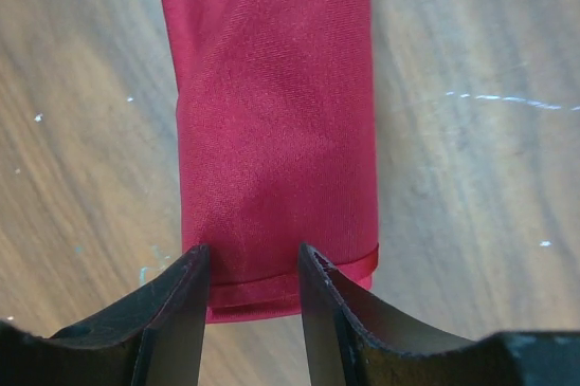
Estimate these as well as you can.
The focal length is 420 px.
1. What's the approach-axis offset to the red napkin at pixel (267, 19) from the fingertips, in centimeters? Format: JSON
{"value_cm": 5.2}
